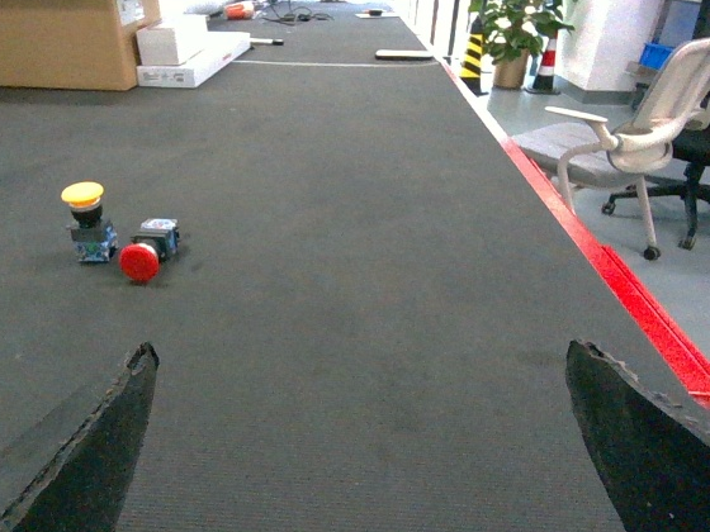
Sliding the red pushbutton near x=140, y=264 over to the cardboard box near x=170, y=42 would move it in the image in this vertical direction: up.
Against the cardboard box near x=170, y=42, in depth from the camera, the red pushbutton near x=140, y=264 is closer.
